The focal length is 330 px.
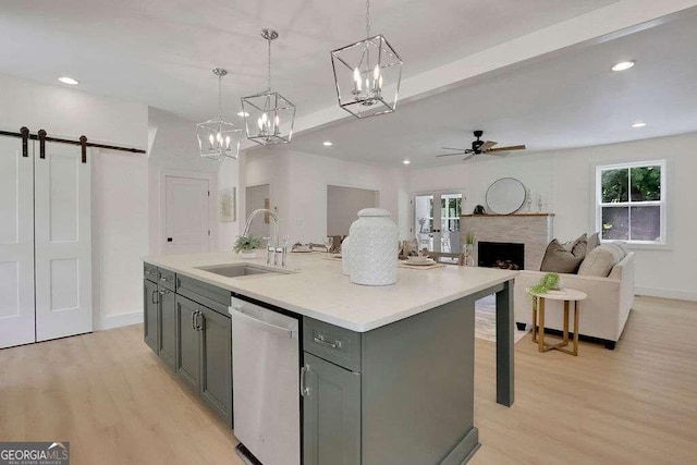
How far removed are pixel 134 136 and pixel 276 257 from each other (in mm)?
2784

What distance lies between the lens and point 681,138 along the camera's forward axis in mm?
5004

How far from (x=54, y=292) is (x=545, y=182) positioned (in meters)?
7.47

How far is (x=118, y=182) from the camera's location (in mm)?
3854

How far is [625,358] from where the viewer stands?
2.88 m

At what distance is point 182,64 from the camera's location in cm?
292

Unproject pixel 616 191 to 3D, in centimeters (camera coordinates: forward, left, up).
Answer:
(567, -455, 70)

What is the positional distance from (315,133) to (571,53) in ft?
10.6

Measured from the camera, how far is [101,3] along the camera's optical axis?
2.10 metres

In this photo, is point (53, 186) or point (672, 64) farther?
point (53, 186)

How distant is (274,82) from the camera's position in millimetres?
3266

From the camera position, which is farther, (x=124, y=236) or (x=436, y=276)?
(x=124, y=236)

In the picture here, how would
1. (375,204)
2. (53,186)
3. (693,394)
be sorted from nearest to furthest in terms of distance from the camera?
(693,394)
(53,186)
(375,204)

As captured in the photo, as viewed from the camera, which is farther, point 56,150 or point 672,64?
point 56,150

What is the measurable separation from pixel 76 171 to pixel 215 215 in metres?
2.15

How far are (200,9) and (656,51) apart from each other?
3.34 m

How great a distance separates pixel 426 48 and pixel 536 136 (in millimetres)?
3344

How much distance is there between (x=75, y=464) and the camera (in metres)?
1.64

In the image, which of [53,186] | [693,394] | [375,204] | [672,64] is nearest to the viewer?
[693,394]

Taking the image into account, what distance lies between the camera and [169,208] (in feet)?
16.5

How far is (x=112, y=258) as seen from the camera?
12.5ft

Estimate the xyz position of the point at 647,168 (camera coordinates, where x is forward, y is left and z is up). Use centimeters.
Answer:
(538, -481, 103)

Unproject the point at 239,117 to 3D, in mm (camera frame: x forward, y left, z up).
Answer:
(4395, 1436, 1515)
